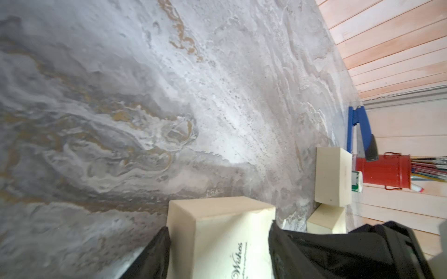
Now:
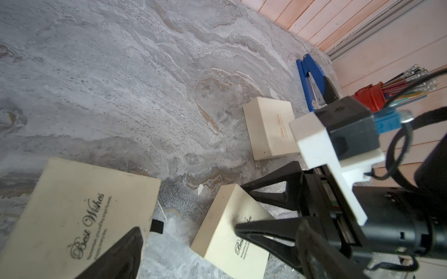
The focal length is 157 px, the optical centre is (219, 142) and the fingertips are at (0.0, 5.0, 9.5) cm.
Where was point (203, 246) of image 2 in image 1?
out of view
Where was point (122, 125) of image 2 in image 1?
[252, 151]
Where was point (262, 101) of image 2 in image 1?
[341, 151]
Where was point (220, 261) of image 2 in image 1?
out of view
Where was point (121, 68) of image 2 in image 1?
[259, 88]
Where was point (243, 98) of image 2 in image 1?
[318, 138]
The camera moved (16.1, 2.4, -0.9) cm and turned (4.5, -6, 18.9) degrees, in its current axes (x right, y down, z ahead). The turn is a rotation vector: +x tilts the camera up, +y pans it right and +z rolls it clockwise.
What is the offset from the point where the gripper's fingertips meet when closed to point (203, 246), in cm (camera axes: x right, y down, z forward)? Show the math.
Same point in image 1: out of view, so can't triangulate
Estimated depth ≈ 15.7 cm
Right of the camera ≈ -1.6 cm
Down from the camera ≈ 9.7 cm
Offset = (right, down, depth) - fingertips = (-1.6, 9.7, 15.7) - (0.0, 5.0, 9.5) = (-1.6, 4.7, 6.2) cm
Is that point where the fingertips would close? no
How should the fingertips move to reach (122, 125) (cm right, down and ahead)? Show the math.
Same point in image 1: (252, 151)
Lens distortion: small
Corrected for the turn = (252, 151) rotated by (-4.5, 6, -18.9) degrees = (273, 149)
Shift in x = 273 - 122 = 151 px
Pixels from centre = 273 - 219 = 54 px
Depth = (focal length * move right - pixels from centre * move ahead) / shift = (157 * 16.1 - 54 * (-0.9)) / 151 = (2527.7 - (-48.6)) / 151 = 2576.3 / 151 = 17.1 cm
Right of the camera ≈ -10.6 cm
Down from the camera ≈ -1.7 cm
Offset = (right, down, depth) - fingertips = (-10.6, -1.7, 17.1) - (0.0, 5.0, 9.5) = (-10.6, -6.7, 7.6) cm
Is that point where the fingertips would close? no
